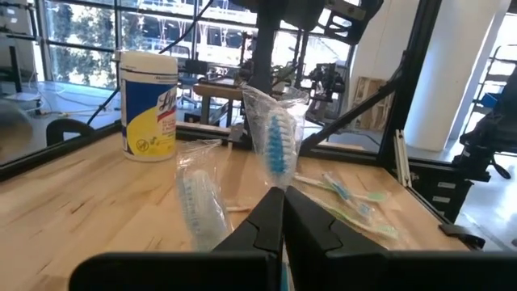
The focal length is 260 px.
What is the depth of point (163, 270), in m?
0.035
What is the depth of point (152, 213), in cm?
37.4
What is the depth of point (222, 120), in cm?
304.9
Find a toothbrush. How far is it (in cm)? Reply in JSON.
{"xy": [279, 137], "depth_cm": 10.8}
